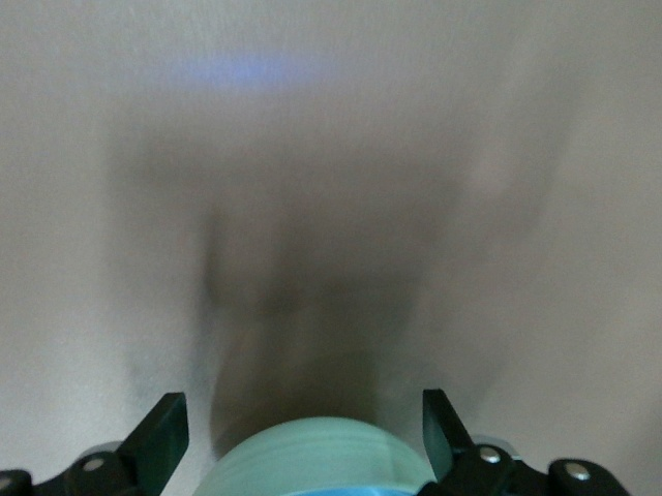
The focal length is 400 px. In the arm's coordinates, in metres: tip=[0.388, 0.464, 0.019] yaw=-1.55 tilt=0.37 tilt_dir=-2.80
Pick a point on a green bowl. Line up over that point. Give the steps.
Green bowl: pixel (316, 450)
Where the gripper would land: (307, 395)
Offset right in the picture ≈ 0.002 m
Offset up in the picture ≈ -0.004 m
Picture right, in the arm's axes = (cos(yaw), sin(yaw)) = (cos(-1.55), sin(-1.55)) = (0.021, -1.000)
Picture up, in the arm's axes = (-sin(yaw), cos(yaw)) = (1.000, 0.021)
Move = offset right · picture right + offset up · picture up = 0.002 · (0.021, -1.000) + (-0.004) · (1.000, 0.021) = (-0.004, -0.002) m
New position = tip + move = (0.388, 0.464) + (-0.004, -0.002) = (0.384, 0.462) m
Length of the move = √((-0.004)² + (-0.002)²) = 0.004 m
Lined up to begin with (within 0.02 m)? 0.004 < 0.02, so yes
